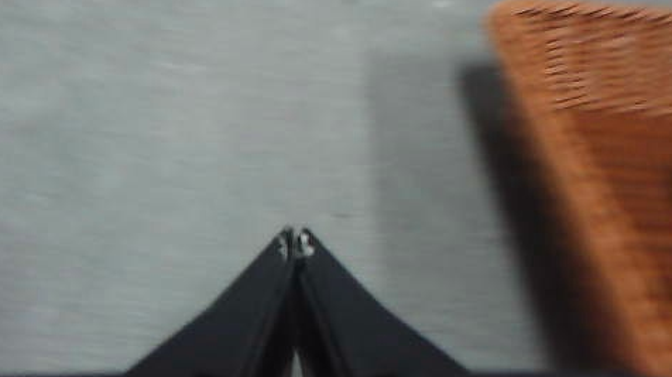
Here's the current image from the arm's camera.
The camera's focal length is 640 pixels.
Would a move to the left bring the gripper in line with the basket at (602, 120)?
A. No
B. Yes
A.
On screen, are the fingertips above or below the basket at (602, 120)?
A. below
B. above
A.
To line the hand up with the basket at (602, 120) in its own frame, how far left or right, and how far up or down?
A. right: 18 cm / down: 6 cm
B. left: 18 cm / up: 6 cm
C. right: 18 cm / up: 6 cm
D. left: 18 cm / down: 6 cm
A.
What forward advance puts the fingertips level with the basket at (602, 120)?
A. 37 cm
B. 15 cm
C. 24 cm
C.
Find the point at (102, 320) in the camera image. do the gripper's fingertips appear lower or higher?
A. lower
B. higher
B.
